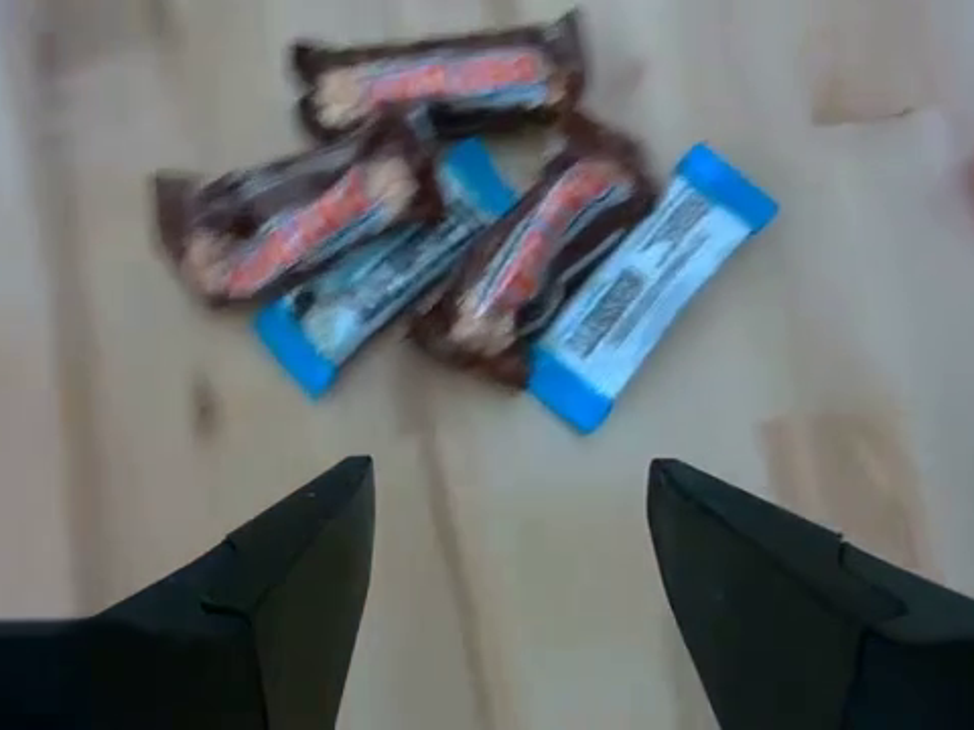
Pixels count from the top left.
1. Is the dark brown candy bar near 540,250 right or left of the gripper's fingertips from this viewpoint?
right
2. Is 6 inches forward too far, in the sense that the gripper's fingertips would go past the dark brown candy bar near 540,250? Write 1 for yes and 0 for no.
1
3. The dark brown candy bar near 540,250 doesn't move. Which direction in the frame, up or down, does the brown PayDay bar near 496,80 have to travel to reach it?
down
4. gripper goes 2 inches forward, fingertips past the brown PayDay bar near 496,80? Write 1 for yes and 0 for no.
0
